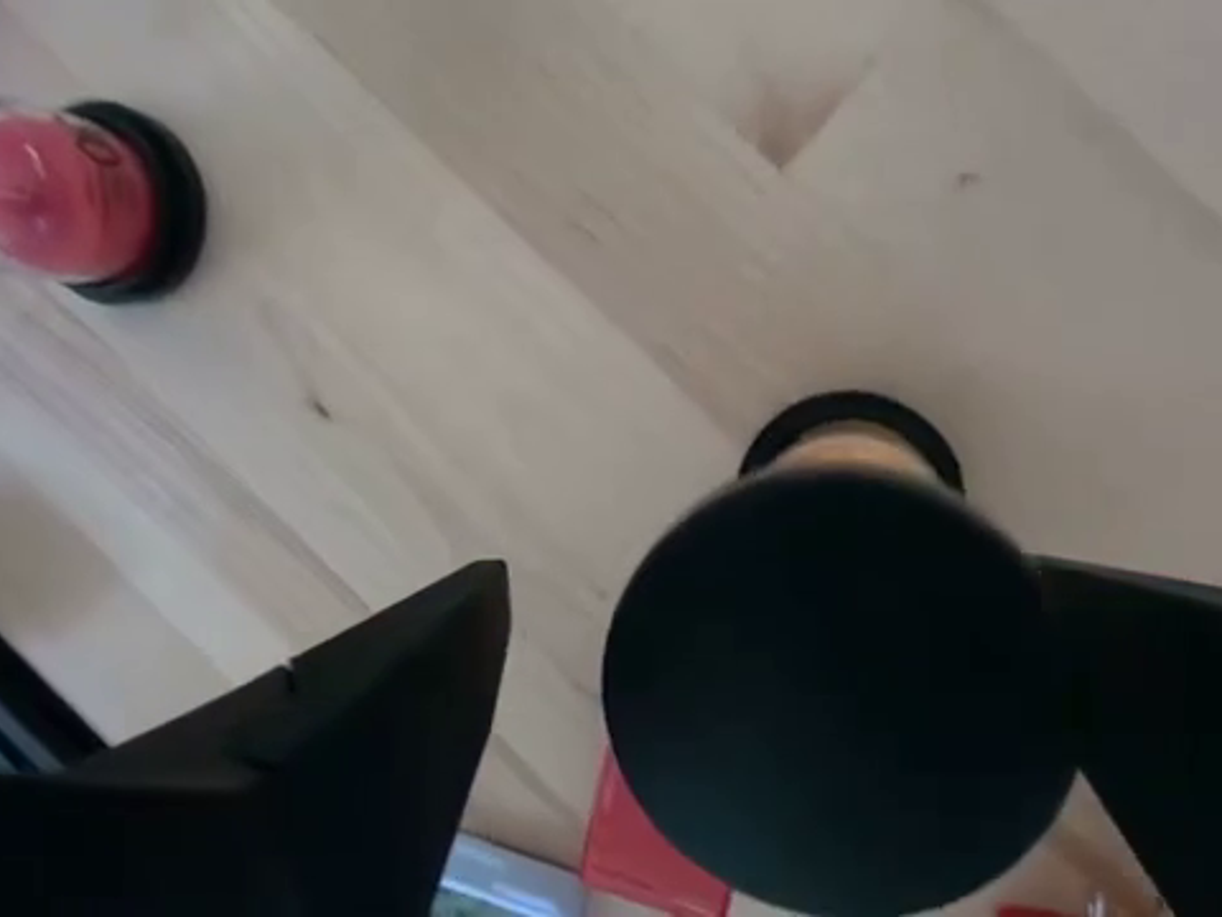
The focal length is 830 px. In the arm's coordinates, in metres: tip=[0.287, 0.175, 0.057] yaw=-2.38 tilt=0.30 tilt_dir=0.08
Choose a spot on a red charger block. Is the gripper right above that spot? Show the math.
Red charger block: pixel (635, 867)
Going straight down, the gripper lands at: (770, 594)
Error right in the image ≈ -0.036 m
Error up in the image ≈ -0.084 m
Image right, in the arm's axes = (cos(yaw), sin(yaw)) = (cos(-2.38), sin(-2.38)) = (-0.724, -0.690)
Image up, in the arm's axes = (-sin(yaw), cos(yaw)) = (0.690, -0.724)
Move = error right × image right + error up × image up = -0.036 × (-0.724, -0.690) + (-0.084) × (0.690, -0.724) = (-0.032, 0.086) m
Goal = tip + move = (0.287, 0.175) + (-0.032, 0.086) = (0.255, 0.261) m
Distance to move = √((-0.032)² + 0.086²) = 0.092 m
Lined up (within 0.02 m)? 0.092 ≥ 0.02, so no
